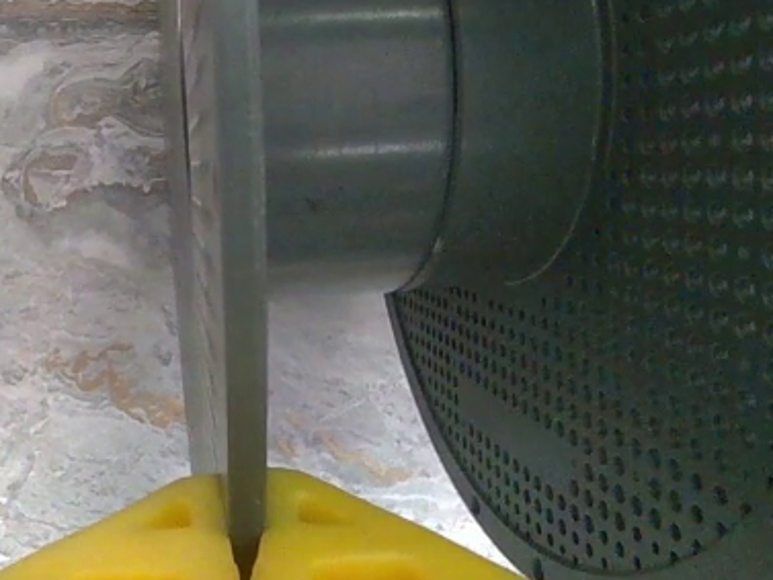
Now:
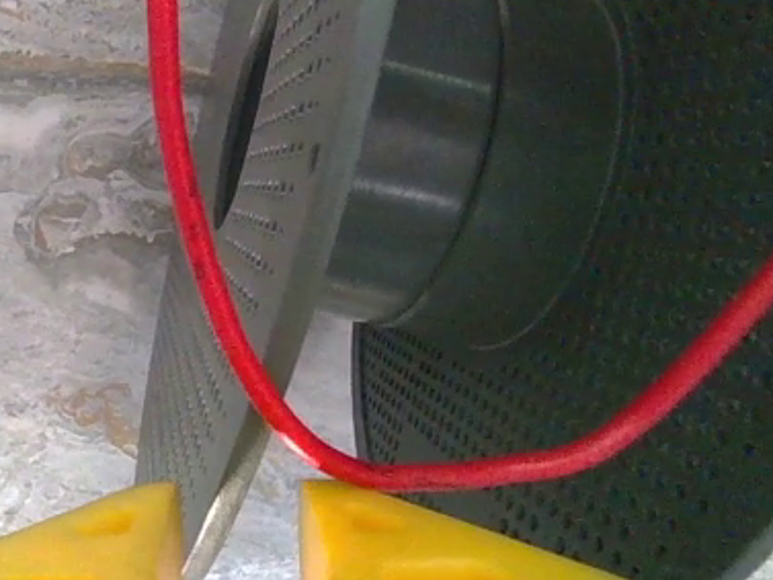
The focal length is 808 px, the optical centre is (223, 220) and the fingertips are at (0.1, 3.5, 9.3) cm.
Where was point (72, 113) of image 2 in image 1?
[57, 59]
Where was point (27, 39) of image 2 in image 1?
out of view
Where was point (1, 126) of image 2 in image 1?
out of view
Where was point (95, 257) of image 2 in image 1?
[89, 210]
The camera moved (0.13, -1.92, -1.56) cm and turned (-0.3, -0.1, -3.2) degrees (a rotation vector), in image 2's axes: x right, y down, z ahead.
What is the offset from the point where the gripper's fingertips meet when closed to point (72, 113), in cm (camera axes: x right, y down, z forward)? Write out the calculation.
Match in image 1: (57, 59)
Lens distortion: small
With the camera's turn undone = (57, 59) rotated by (0.3, 0.1, 3.2) degrees = (68, 46)
Parallax in y = 46 - 113 = -67 px
Pixels from centre = 46 - 220 = -174 px
Depth = (focal length * move down - pixels from centre * move ahead) / parallax = (808 * (-1.92) - (-174) * (-1.56)) / (-67) = (-1551.36 - 271.44) / (-67) = -1822.8 / (-67) = 27.2 cm
Right of the camera = (x - centre x) * depth / focal length = (72 - 223) * 27.2 / 808 = -5.1 cm
Down from the camera = (y - centre y) * depth / focal length = (113 - 220) * 27.2 / 808 = -3.6 cm
Offset = (right, down, depth) - fingertips = (-5.1, -3.6, 27.2) - (0.1, 3.5, 9.3) = (-5.2, -7.1, 17.9) cm
Would the fingertips close on that exact spot? no
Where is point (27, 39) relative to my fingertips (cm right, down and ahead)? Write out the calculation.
Match in image 1: out of view, so can't triangulate
Estimated depth ≈ 26.6 cm
Right of the camera = (x - centre x) * depth / focal length = (27 - 223) * 26.6 / 808 = -6.5 cm
Down from the camera = (y - centre y) * depth / focal length = (39 - 220) * 26.6 / 808 = -6.0 cm
Offset = (right, down, depth) - fingertips = (-6.5, -6.0, 26.6) - (0.1, 3.5, 9.3) = (-6.6, -9.5, 17.3) cm
Would the fingertips close on that exact spot? no
